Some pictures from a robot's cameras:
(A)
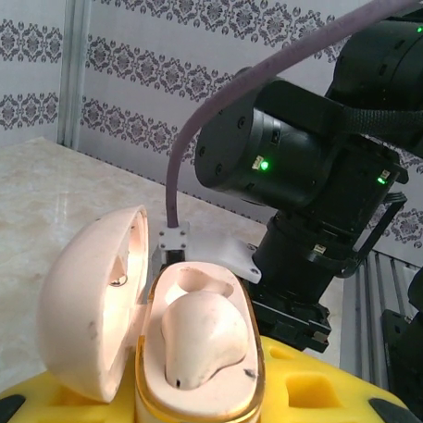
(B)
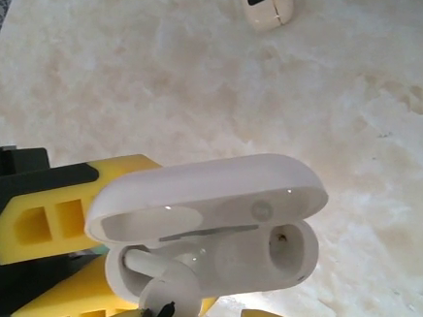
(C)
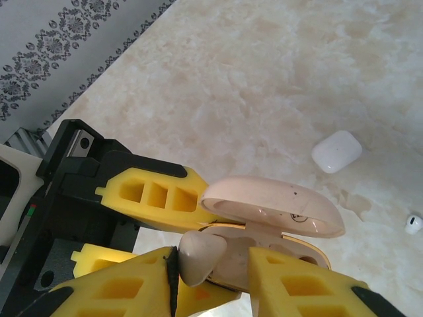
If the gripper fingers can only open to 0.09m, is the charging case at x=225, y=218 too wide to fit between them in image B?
no
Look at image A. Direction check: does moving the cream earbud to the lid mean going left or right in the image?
left
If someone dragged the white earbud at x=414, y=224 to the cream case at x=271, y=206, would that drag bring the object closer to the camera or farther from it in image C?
closer
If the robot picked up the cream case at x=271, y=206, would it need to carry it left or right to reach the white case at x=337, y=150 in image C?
right
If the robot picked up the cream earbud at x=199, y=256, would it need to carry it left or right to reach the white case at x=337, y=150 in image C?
right
